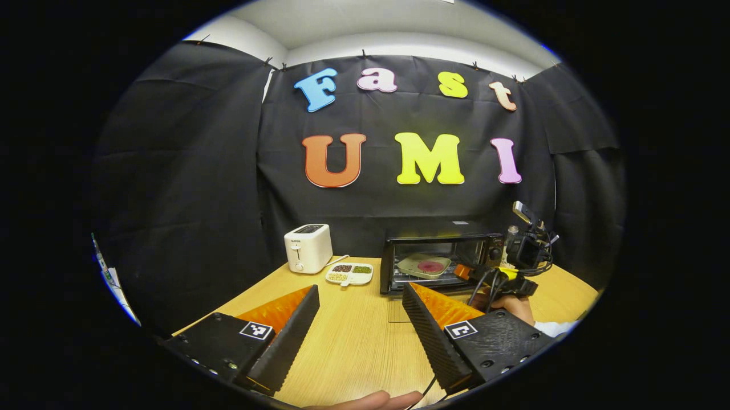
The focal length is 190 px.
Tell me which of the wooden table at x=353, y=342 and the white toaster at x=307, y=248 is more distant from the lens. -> The white toaster.
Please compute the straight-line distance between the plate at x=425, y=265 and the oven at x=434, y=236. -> About 149 mm.
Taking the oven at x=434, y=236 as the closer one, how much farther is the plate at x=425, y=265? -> About 89 mm.
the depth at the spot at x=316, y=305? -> About 130 mm.
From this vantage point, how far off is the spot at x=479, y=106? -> About 722 mm.
